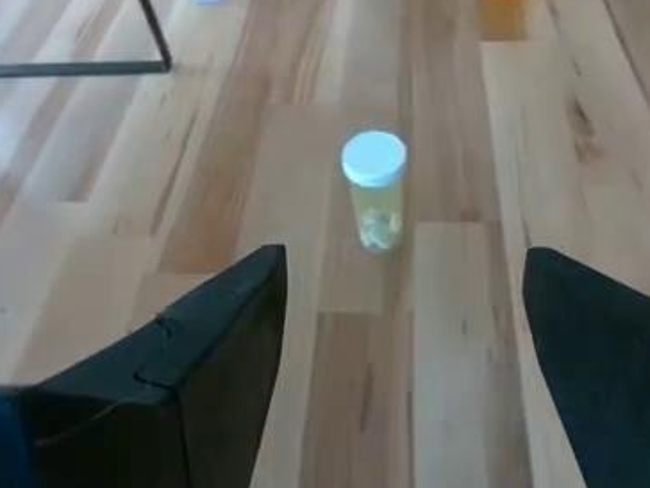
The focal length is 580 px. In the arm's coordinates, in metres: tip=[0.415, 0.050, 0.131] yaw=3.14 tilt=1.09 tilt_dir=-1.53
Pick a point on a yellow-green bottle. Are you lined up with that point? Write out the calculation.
Yellow-green bottle: pixel (374, 192)
Spot straight below the gripper: (427, 484)
Offset right in the image ≈ -0.014 m
Offset up in the image ≈ 0.099 m
Image right, in the arm's axes = (cos(yaw), sin(yaw)) = (cos(3.14), sin(3.14)) = (-1.000, 0.002)
Image up, in the arm's axes = (-sin(yaw), cos(yaw)) = (-0.002, -1.000)
Move = offset right * image right + offset up * image up = -0.014 * (-1.000, 0.002) + 0.099 * (-0.002, -1.000) = (0.014, -0.099) m
New position = tip + move = (0.415, 0.050) + (0.014, -0.099) = (0.429, -0.049) m
Distance to move = sqrt(0.014^2 + (-0.099)^2) = 0.100 m
Lined up (within 0.02 m)? 0.100 >= 0.02, so no
